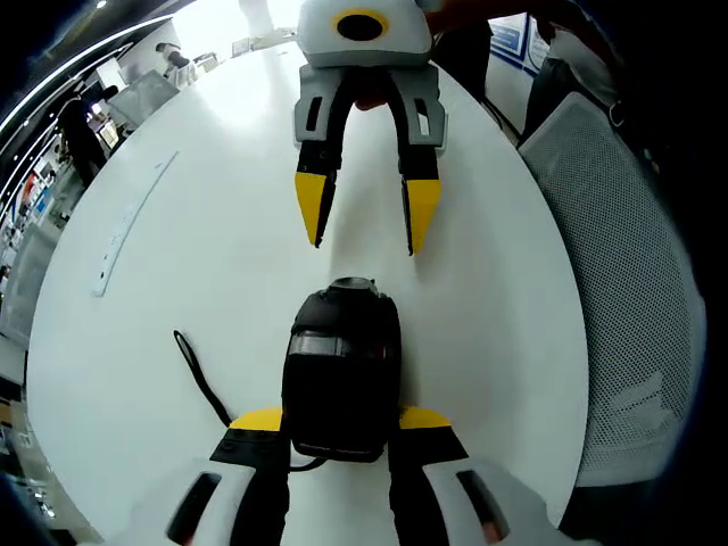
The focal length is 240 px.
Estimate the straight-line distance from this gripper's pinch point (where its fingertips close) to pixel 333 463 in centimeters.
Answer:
6.9

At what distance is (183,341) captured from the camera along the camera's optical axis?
175 mm

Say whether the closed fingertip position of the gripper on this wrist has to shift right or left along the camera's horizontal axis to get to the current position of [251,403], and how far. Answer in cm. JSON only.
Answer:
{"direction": "left", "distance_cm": 7.9}

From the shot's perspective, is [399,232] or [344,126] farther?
[399,232]

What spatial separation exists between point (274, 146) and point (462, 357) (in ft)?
1.077

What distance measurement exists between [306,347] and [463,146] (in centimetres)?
31.1

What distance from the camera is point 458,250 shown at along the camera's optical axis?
0.191m

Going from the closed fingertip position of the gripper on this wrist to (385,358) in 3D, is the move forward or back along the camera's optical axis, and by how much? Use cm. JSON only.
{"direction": "back", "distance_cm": 3.7}

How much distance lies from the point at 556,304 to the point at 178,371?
0.352 meters

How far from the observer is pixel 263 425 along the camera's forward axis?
0.083 meters

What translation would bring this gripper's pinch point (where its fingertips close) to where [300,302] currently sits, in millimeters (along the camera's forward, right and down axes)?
(69, -43, -47)

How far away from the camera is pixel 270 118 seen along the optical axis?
31.9 centimetres

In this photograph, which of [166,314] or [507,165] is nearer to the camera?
[166,314]

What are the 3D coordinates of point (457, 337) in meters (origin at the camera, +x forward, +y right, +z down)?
(0.164, 0.078, 0.037)

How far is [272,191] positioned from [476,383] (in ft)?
0.861

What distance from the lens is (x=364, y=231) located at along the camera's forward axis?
0.673 feet

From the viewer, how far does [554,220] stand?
19.9cm

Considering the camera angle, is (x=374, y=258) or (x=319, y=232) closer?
(x=319, y=232)

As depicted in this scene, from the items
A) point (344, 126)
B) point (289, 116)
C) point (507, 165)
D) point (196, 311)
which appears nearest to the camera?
point (344, 126)

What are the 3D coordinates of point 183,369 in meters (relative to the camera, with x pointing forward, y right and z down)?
(0.168, -0.150, 0.073)

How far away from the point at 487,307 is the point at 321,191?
5.94 inches

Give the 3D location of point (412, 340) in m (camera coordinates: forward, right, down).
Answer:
(0.166, 0.043, 0.038)

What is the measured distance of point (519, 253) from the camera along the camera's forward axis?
18.6 centimetres

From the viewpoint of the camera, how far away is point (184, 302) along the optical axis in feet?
0.635

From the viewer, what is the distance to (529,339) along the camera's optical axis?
0.155 metres

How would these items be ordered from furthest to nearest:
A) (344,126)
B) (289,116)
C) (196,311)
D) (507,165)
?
(289,116) > (507,165) > (196,311) > (344,126)

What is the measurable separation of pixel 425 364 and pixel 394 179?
181 millimetres
